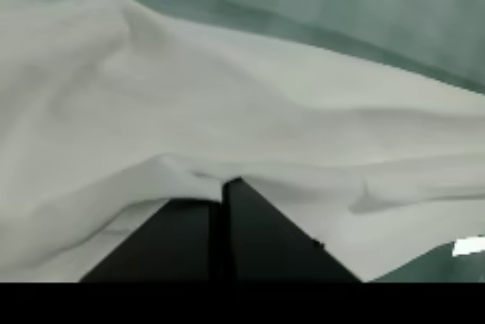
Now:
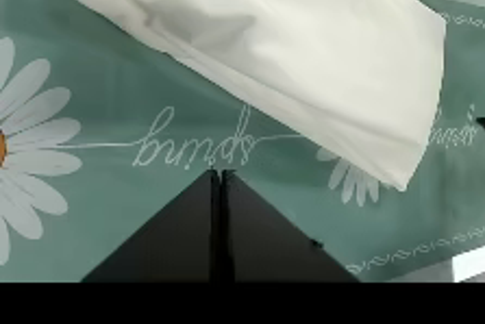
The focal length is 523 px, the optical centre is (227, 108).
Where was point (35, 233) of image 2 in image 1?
out of view
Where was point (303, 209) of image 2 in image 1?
out of view
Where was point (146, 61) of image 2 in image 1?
out of view
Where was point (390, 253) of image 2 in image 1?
out of view
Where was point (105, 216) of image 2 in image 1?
out of view
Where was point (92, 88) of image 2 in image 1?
out of view
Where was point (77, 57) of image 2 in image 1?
out of view
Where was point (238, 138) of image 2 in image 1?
out of view
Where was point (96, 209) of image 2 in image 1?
out of view
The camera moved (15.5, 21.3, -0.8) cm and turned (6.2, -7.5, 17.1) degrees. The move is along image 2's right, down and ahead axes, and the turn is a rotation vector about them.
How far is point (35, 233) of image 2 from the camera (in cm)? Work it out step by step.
Match in image 1: out of view, so can't triangulate
Estimated depth: about 28.7 cm
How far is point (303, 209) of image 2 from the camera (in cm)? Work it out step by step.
Match in image 1: out of view, so can't triangulate
Estimated depth: about 41.4 cm
